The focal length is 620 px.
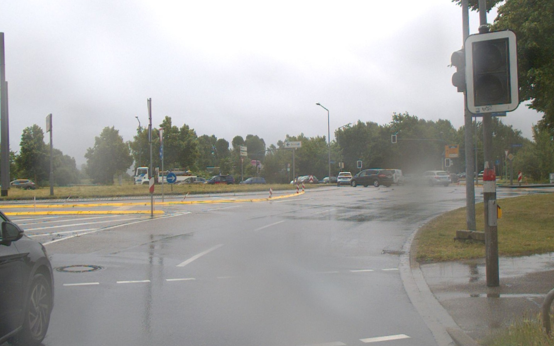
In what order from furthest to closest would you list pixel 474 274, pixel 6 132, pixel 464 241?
1. pixel 6 132
2. pixel 464 241
3. pixel 474 274

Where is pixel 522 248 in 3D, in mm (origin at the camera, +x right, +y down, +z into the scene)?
(4414, 1294, 11328)

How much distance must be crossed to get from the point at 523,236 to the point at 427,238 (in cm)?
219

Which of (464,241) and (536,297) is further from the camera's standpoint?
(464,241)

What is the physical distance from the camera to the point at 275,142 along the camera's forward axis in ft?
149

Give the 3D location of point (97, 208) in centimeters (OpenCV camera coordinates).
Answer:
(-718, 133, 2466)

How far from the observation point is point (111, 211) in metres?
21.3

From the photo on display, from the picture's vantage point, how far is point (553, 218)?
18.0 meters

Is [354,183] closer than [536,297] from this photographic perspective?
No

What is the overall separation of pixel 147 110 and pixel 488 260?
12.9 meters

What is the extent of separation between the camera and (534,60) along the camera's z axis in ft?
53.4

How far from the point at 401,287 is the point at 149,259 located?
531 inches

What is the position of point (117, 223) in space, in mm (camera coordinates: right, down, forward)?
(-4548, 1375, 17650)

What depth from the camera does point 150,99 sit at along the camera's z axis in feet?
66.9

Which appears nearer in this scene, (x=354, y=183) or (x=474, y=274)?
(x=474, y=274)

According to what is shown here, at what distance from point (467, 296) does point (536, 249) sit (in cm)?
439

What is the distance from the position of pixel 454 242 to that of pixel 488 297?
4.97 meters

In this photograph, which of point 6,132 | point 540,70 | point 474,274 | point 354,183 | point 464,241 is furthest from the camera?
point 354,183

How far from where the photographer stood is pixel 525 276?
28.6 feet

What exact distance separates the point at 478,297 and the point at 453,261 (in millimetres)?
2985

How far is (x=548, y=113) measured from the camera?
954 inches

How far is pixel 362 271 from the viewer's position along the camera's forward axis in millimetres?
9572

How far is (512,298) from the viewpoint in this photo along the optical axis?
758cm
